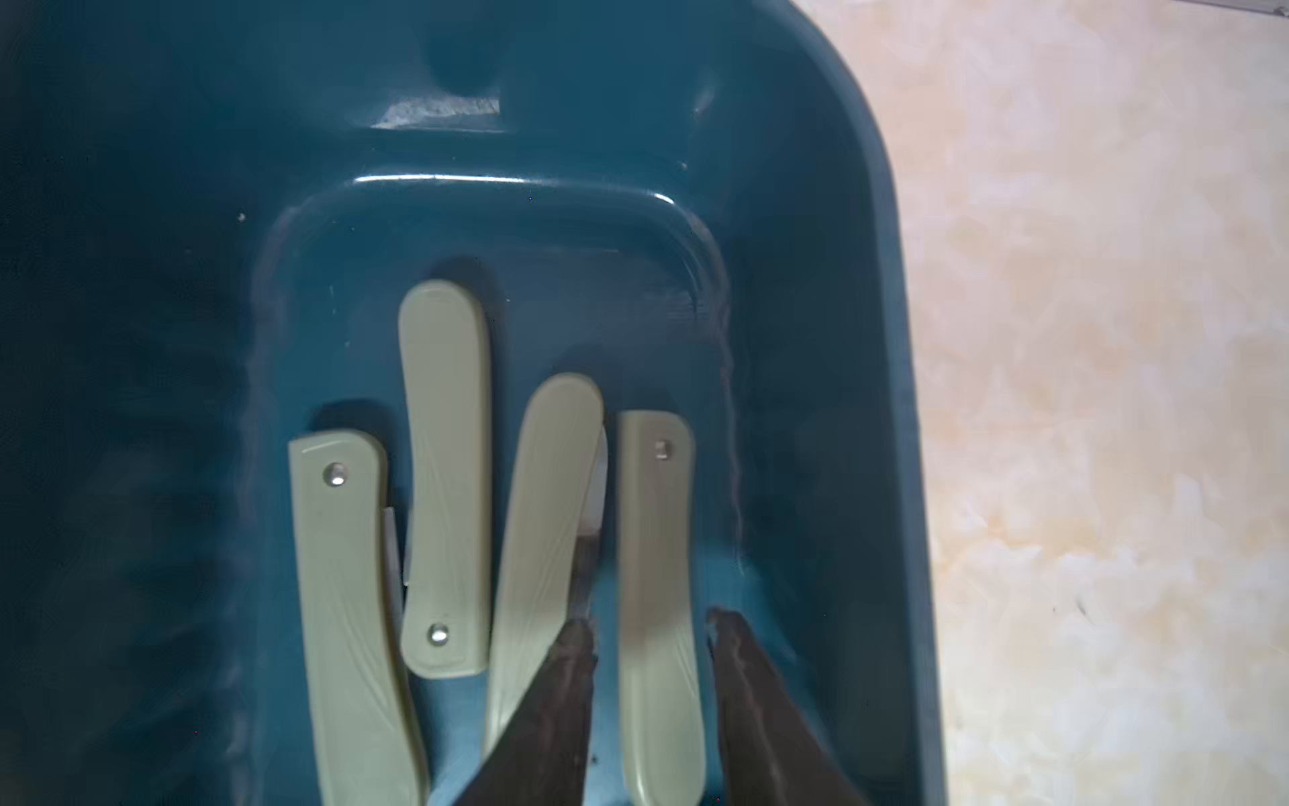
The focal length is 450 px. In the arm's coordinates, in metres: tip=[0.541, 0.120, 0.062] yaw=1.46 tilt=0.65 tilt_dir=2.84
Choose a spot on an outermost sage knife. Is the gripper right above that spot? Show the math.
Outermost sage knife: pixel (656, 502)
Spot straight below the gripper: (630, 615)
Offset right in the picture ≈ 0.007 m
Offset up in the picture ≈ 0.029 m
Picture right, in the arm's axes = (cos(yaw), sin(yaw)) = (cos(1.46), sin(1.46)) = (0.111, 0.994)
Picture up, in the arm's axes = (-sin(yaw), cos(yaw)) = (-0.994, 0.111)
Move = offset right * picture right + offset up * picture up = 0.007 * (0.111, 0.994) + 0.029 * (-0.994, 0.111) = (-0.028, 0.010) m
New position = tip + move = (0.541, 0.120) + (-0.028, 0.010) = (0.513, 0.130) m
Length of the move = sqrt((-0.028)^2 + 0.010^2) = 0.030 m
Lined up (within 0.02 m)? 0.030 >= 0.02, so no
